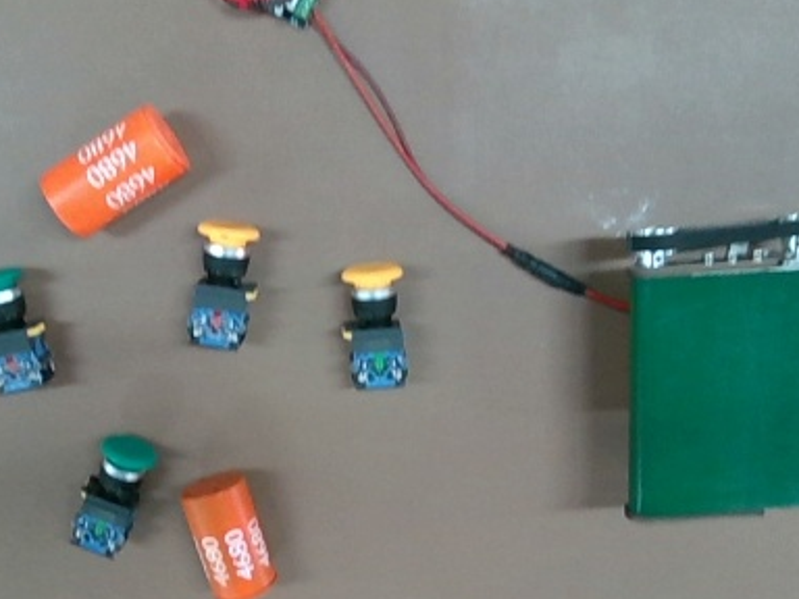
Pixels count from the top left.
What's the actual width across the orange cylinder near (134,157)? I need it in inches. 2 in
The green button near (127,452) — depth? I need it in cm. 54 cm
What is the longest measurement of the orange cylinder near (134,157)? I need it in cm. 8 cm
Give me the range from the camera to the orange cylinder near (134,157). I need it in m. 0.47 m
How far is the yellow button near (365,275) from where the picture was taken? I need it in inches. 20 in
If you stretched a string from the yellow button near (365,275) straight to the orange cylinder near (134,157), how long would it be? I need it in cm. 16 cm
